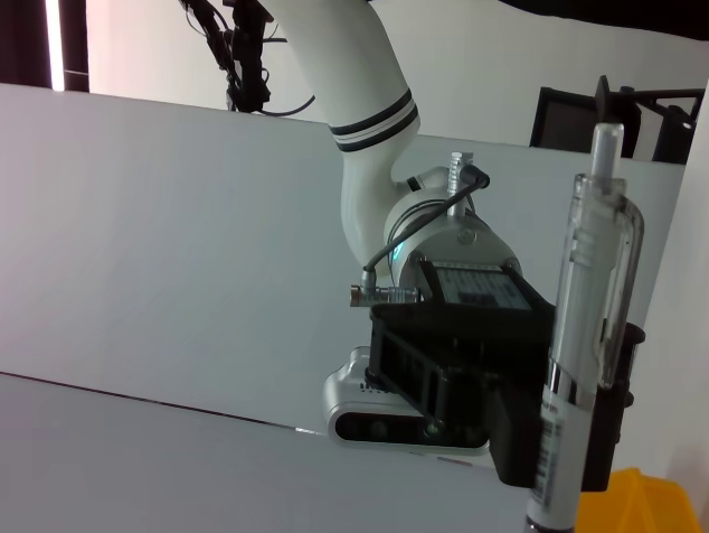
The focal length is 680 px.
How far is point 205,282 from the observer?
0.867 meters

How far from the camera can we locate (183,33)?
2593mm

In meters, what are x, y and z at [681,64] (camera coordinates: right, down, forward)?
(1.044, -0.646, 2.212)

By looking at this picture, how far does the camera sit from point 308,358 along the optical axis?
2.846ft

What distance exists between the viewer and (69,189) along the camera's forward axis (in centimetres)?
86.7

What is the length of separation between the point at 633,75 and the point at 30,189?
6.446ft

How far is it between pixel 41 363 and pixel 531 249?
66.3cm

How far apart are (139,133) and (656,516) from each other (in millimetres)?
684

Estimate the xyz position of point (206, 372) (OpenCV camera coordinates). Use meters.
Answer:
(-0.195, 0.139, 0.895)

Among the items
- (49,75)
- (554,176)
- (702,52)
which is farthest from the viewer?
(49,75)

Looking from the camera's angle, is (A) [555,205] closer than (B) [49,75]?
Yes

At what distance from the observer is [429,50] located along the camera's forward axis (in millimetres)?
2330

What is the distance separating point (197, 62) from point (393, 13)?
2.595 feet

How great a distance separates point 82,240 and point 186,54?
192.5cm

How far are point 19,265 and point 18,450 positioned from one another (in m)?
0.247

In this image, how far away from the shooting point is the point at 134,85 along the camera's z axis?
8.900 ft

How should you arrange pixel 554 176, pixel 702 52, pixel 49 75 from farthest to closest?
pixel 49 75
pixel 702 52
pixel 554 176

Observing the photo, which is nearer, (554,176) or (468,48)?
(554,176)

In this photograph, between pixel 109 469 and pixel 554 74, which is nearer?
pixel 109 469

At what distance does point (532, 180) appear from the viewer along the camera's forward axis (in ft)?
2.530

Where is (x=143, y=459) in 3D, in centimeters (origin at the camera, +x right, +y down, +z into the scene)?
(-24.7, 22.7, 80.1)

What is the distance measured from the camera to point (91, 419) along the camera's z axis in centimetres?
86.5

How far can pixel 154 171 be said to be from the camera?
33.30 inches
